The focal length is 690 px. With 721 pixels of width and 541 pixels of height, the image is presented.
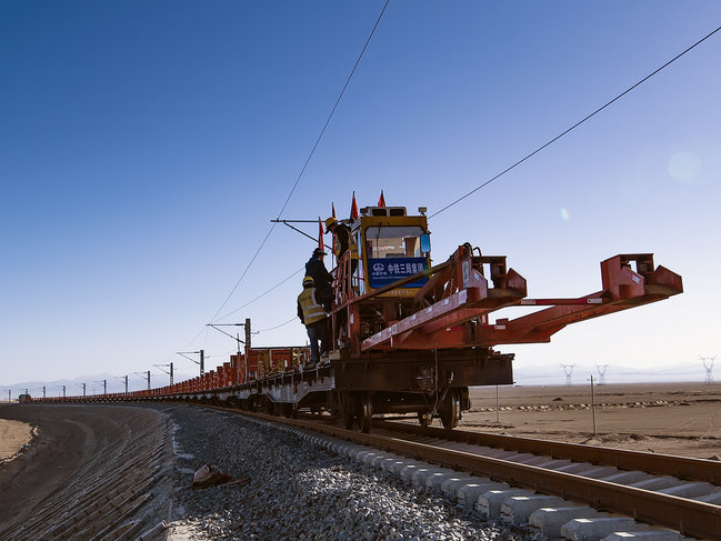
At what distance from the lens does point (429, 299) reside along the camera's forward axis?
29.3ft

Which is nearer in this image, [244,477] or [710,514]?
[710,514]

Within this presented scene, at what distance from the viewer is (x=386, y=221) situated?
12.5m

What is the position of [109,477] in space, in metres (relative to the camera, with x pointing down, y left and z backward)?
(5.28, 6.39, -16.80)

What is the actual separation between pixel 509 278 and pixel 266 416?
1516 centimetres

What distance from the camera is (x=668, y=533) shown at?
13.7 ft

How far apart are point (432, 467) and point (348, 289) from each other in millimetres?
5231

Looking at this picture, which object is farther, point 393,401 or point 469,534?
point 393,401

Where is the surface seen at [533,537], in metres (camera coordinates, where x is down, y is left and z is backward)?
(1.86, -1.19, -4.72)

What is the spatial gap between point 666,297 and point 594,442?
42.9 ft

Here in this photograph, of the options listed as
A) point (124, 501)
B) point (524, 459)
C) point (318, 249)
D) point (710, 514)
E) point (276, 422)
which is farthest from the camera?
point (276, 422)

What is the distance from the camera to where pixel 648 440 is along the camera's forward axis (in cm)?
2130

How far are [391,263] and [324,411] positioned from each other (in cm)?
978

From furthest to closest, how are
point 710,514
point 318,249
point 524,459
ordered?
point 318,249
point 524,459
point 710,514

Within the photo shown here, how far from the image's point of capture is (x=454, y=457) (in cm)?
756

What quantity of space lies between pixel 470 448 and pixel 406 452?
1454 mm

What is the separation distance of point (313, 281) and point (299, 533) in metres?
8.20

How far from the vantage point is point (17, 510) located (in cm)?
1926

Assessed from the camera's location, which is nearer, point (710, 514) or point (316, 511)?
point (710, 514)

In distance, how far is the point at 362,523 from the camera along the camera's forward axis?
538cm

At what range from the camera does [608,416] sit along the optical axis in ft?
120

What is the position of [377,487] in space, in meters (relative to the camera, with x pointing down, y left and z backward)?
(2.24, -0.16, -6.93)

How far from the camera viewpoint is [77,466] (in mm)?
27972
